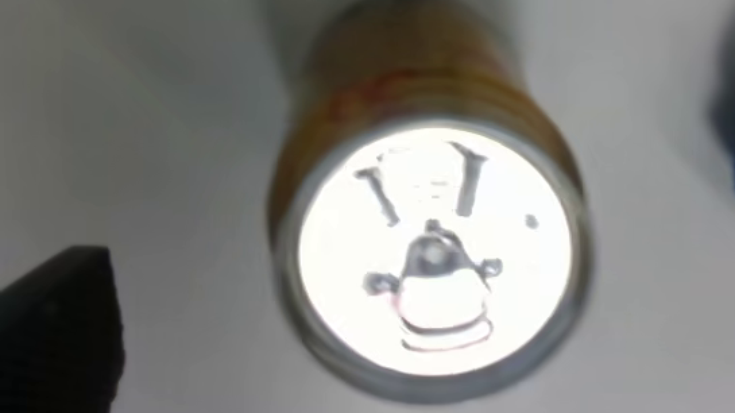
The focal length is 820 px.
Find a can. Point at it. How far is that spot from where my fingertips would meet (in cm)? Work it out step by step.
Where the fingertips would meet: at (451, 306), depth ~ 12.0 cm
Can: at (426, 215), depth ~ 14.8 cm
Ahead = object depth - fingertip depth = 14.8 - 12.0 = 2.8 cm
Right of the fingertips ~ -0.4 cm
Down from the fingertips ~ -0.9 cm
Distance = sqrt(ahead**2 + right**2 + down**2) = sqrt(2.8**2 + (-0.4)**2 + (-0.9)**2) = 3.0 cm
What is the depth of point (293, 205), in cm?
14.3
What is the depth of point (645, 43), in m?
0.235
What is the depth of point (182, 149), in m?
0.232
